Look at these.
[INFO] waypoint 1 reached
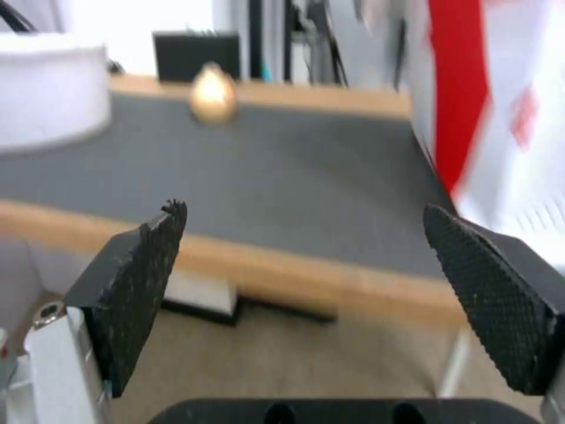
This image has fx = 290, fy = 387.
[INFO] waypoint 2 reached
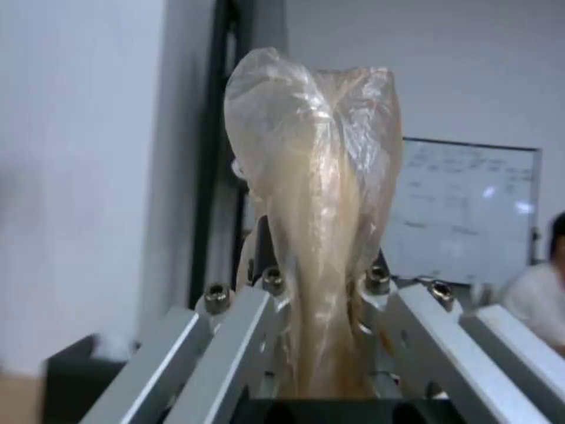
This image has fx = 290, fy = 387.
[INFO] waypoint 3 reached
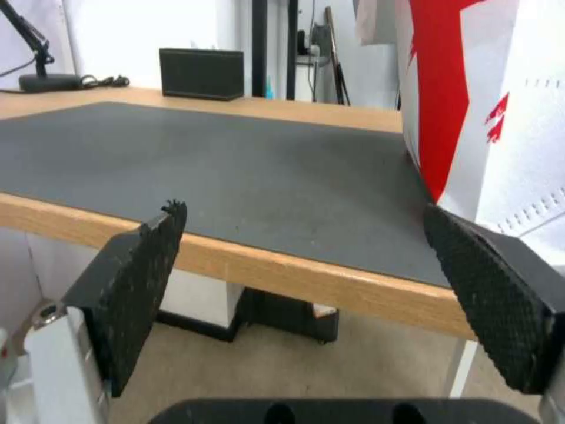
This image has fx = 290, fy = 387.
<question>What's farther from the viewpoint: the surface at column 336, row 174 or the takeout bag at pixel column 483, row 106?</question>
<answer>surface at column 336, row 174</answer>
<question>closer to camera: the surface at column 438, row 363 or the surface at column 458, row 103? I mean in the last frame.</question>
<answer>surface at column 458, row 103</answer>
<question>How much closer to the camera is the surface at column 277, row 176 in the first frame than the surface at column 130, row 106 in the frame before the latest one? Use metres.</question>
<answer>0.347</answer>
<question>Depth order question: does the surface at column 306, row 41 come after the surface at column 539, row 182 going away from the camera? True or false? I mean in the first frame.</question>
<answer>true</answer>
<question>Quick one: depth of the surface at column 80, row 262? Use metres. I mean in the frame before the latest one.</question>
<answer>0.686</answer>
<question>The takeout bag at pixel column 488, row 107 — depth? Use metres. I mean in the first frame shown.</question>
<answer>0.193</answer>
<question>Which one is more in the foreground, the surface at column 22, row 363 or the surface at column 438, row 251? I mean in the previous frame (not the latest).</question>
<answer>surface at column 22, row 363</answer>
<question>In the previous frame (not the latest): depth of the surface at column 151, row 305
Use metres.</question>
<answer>0.753</answer>
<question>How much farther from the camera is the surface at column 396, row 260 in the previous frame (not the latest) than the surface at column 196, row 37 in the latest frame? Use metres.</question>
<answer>1.826</answer>
